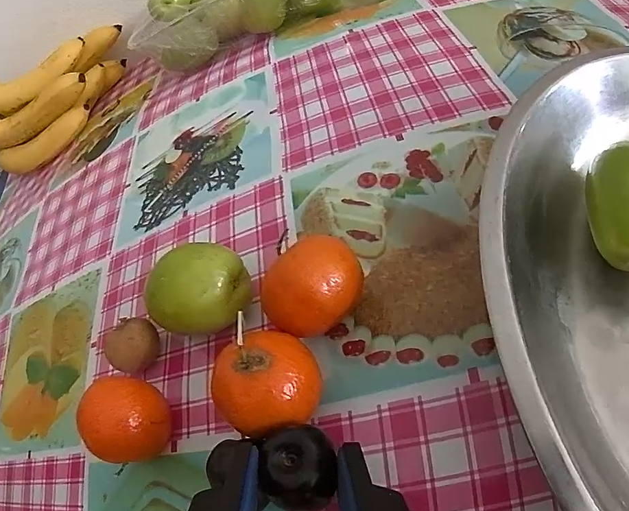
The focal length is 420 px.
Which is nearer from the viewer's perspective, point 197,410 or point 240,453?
point 240,453

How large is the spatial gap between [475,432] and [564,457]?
42 millimetres

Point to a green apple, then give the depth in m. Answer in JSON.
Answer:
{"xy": [197, 287], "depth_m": 0.154}

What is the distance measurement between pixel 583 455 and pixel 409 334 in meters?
0.074

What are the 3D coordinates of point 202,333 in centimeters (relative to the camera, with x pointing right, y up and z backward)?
(-4.5, -3.0, -16.1)

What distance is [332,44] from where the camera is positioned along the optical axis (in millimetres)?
272

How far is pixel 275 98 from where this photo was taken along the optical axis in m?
0.260

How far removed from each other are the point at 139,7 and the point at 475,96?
1.315ft

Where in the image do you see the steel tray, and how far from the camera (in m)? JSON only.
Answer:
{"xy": [521, 315], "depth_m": 0.103}

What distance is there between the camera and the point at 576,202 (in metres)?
0.139

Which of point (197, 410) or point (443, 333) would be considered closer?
point (443, 333)

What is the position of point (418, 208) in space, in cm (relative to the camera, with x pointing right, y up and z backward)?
(4.3, 2.0, -17.2)

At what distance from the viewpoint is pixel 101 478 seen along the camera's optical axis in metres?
0.160

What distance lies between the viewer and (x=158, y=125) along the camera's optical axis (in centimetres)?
30.8

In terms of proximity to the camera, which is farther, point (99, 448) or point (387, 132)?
point (387, 132)

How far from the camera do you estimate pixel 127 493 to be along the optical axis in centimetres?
15.0

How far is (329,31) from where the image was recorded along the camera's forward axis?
28.3 cm

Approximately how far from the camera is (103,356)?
0.663 ft

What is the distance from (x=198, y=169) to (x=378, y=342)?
16.6cm

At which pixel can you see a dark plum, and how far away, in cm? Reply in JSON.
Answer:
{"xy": [297, 470], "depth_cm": 10.6}
